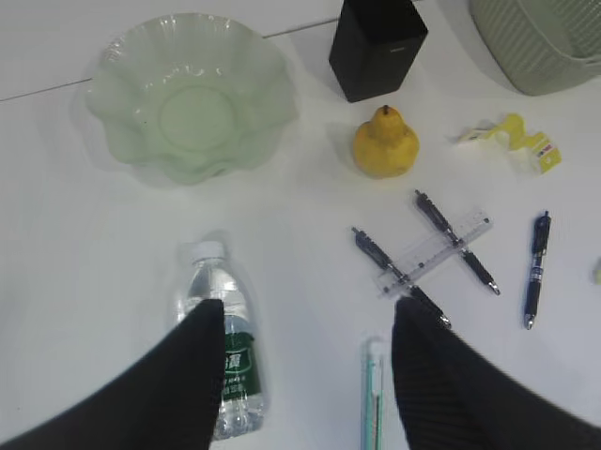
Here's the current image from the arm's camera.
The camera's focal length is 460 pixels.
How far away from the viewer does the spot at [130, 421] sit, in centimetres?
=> 6.8 centimetres
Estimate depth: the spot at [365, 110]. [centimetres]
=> 58.6 centimetres
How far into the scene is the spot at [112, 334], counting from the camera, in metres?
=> 0.452 metres
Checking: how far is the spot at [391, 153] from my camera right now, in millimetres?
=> 502 millimetres
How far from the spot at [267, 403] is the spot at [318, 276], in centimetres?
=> 13.6 centimetres
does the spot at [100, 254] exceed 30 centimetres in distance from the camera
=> yes
